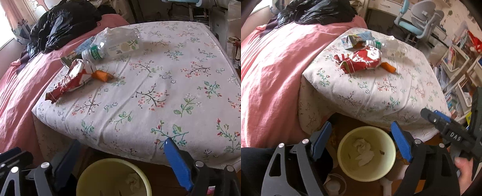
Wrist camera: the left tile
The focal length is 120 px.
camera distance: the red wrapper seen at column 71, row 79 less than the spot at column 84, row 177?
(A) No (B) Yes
B
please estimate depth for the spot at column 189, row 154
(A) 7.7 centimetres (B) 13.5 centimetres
A
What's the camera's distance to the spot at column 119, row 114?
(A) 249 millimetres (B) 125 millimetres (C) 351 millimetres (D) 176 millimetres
D
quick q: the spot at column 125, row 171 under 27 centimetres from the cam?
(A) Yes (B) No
B
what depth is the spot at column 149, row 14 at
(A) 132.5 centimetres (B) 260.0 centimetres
A
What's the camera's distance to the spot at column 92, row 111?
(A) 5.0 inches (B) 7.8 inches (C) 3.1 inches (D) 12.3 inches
B
